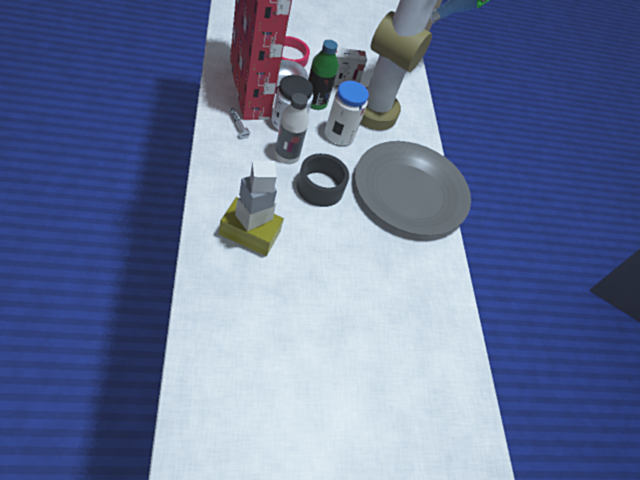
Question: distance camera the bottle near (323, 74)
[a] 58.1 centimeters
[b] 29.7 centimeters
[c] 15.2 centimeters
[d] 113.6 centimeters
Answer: d

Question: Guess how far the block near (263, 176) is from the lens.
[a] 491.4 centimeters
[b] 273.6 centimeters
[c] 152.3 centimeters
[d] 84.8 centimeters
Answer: d

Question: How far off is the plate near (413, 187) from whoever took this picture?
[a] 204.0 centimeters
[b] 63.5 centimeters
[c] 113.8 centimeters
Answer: c

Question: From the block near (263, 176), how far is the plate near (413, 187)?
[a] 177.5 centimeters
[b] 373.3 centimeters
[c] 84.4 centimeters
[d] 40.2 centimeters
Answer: d

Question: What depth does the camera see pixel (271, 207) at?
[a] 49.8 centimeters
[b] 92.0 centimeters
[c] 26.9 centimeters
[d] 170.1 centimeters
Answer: b

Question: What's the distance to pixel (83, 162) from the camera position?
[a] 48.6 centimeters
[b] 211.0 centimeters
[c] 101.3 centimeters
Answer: b

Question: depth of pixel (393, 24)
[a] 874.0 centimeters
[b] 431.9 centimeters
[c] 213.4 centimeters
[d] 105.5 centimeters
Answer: d

